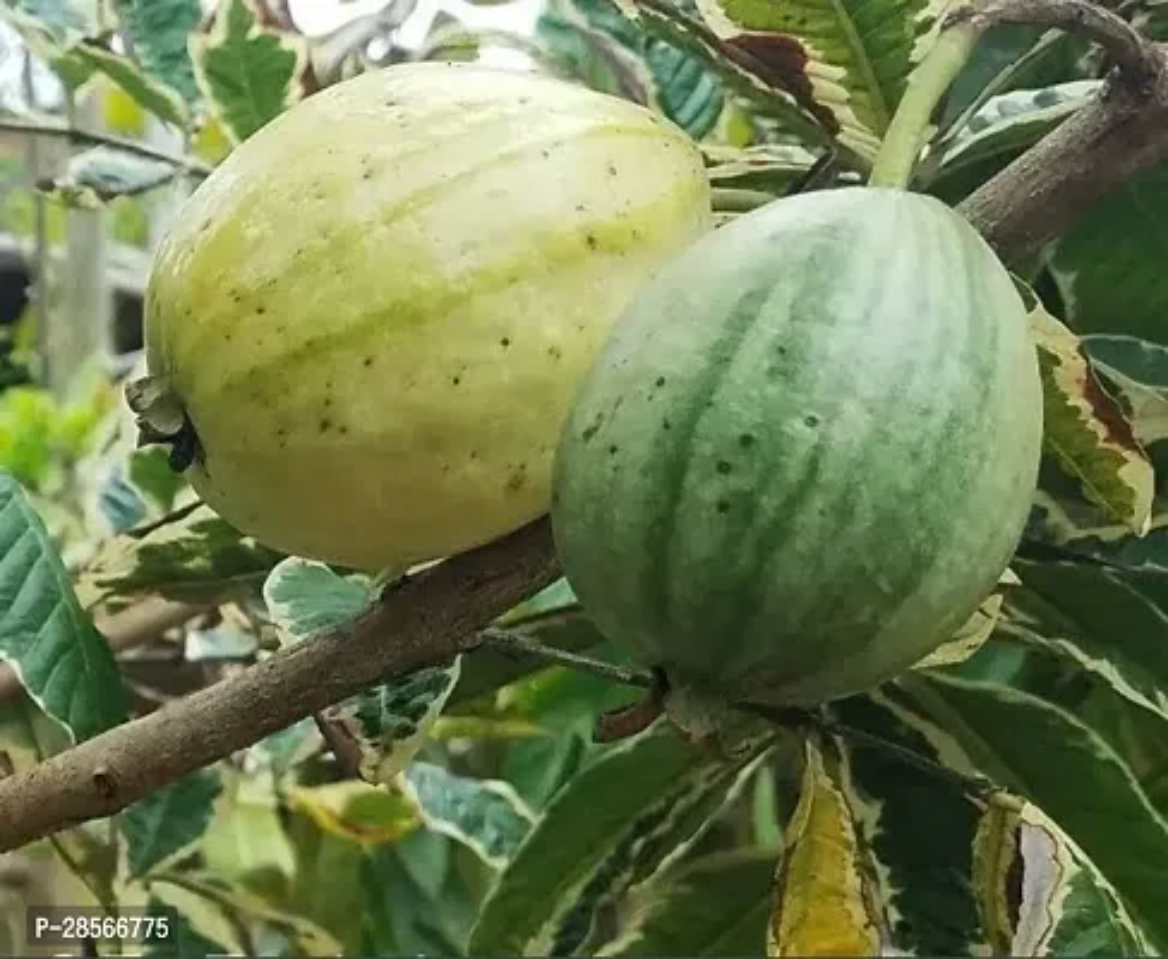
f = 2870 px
### Judging from the image, how far is the twig located at (871, 742) from the yellow leaf located at (821, 876)? No need to be exact.
about 1in

### From where this photo was taken, how far away is the twig located at (871, 742)? No need to be exact.
about 17in

### Check whether the distance from the camera to the variegated leaf located at (1090, 427) exceeds 7in.
yes

### Of the fruit calyx located at (164, 420) and the yellow leaf located at (821, 876), which lies nearer to the camera?
the fruit calyx

### Where along the depth axis is the spot at (473, 418), counting from the camera? No need to be exact.
about 14in

### ok so the spot at (1090, 602) and the spot at (759, 329), which one is further away from the camera in this shot
the spot at (1090, 602)

